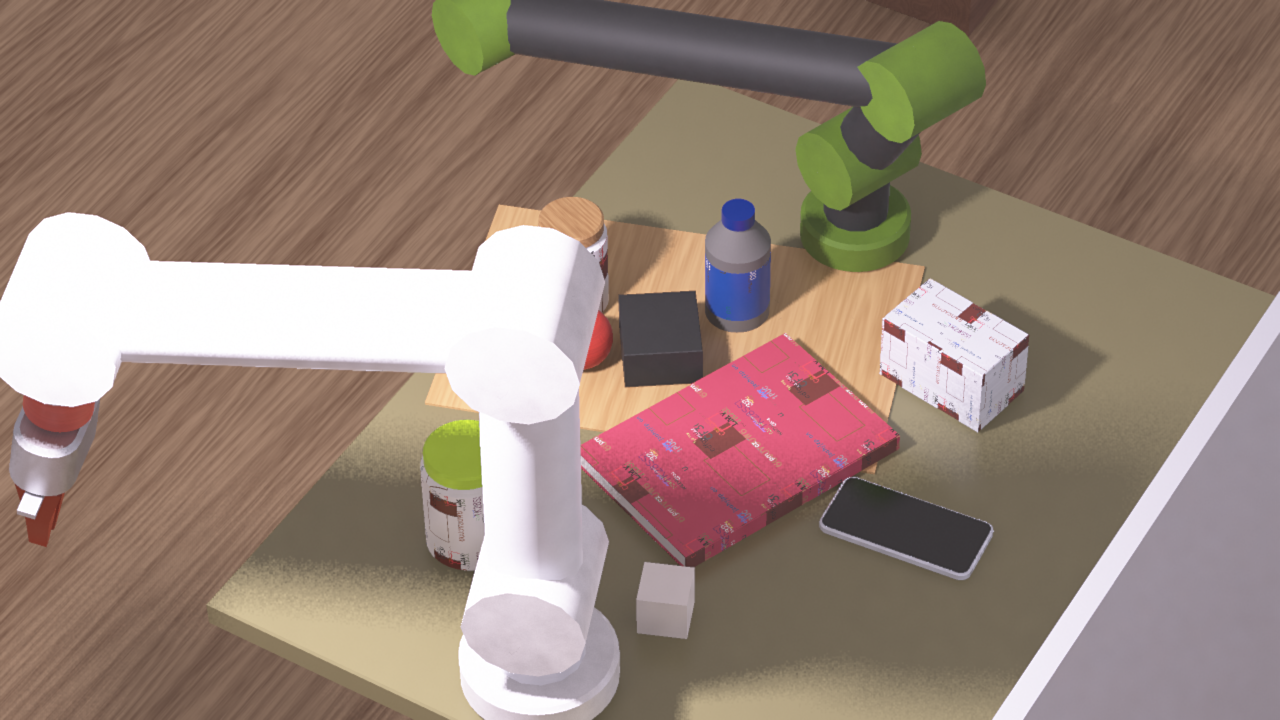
Depth estimate for the bottle at (737,269), please. In centimetres, please.
=> 314 centimeters.
For this image, determine the depth of the phone at (906,528). In centimetres, please.
=> 302 centimeters.
In three-dimensional space, how far apart are the box at (953,354) and the bottle at (737,269)? In centimetres, please.
=> 21 centimeters.
Depth of the point at (594,234) from the viewer? In centimetres, please.
=> 314 centimeters.
How far away from the viewer does the box at (953,354) sit? In centimetres, please.
=> 307 centimeters.
What's the as-the-crow-flies distance from the point at (594,234) to the phone at (906,528)? In centimetres, please.
=> 39 centimeters.
Could you figure out which of the point at (648,313) and the point at (88,309) is farther away?
=> The point at (648,313).
